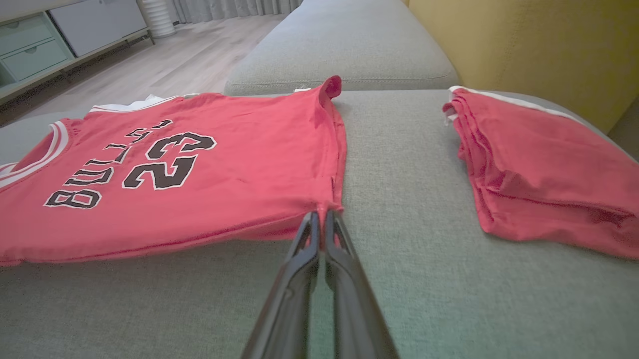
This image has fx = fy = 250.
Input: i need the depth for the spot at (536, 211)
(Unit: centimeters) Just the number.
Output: 17.4
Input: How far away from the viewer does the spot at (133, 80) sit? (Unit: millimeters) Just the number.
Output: 1689
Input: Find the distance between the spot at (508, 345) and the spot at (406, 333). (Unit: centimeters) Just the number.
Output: 5.8
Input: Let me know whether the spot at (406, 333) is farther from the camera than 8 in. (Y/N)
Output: N
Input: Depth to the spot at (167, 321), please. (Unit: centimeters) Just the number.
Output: 15.8
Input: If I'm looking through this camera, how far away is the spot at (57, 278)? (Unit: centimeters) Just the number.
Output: 18.4
